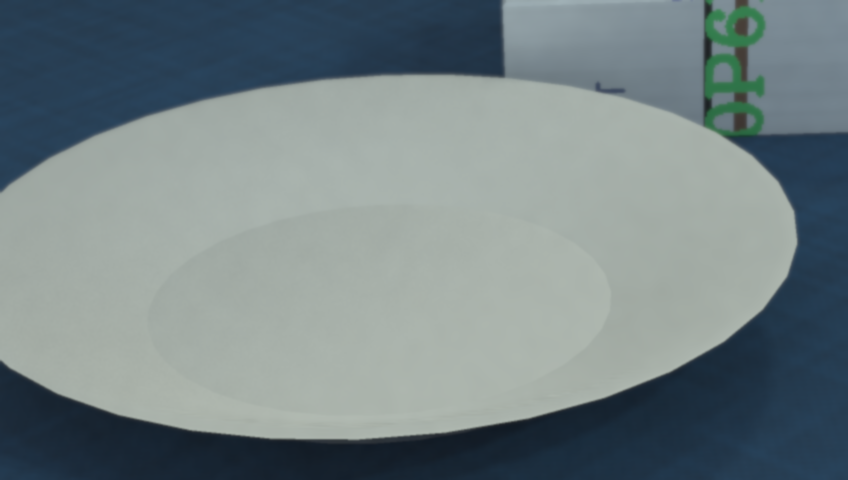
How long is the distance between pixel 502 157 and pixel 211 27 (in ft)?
0.47

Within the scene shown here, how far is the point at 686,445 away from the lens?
403mm

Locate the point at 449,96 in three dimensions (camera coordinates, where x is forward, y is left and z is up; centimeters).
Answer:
(51.0, -0.6, 3.2)

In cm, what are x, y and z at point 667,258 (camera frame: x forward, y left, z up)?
(44.9, -4.8, -0.4)

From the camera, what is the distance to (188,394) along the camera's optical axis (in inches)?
16.20

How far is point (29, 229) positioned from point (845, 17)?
0.19 meters

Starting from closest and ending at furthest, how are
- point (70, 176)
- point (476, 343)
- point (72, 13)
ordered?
point (476, 343), point (70, 176), point (72, 13)

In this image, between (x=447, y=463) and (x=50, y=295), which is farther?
(x=50, y=295)

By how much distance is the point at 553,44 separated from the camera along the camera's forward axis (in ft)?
1.70

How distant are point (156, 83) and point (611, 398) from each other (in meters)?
0.20

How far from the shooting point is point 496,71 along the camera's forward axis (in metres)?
0.57

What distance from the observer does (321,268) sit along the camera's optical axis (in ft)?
1.53

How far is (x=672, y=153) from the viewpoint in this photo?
18.80 inches

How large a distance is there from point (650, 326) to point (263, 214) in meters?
0.10

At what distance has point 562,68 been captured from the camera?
0.52 metres

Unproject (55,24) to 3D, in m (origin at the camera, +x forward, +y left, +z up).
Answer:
(0.619, 0.100, 0.058)

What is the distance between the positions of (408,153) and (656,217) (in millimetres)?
64

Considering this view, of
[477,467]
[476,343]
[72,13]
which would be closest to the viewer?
[477,467]

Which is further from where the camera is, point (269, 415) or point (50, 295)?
point (50, 295)

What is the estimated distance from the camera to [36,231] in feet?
1.51

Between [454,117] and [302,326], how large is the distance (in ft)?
0.27

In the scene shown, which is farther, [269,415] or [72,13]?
[72,13]

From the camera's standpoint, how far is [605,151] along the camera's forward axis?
487 millimetres
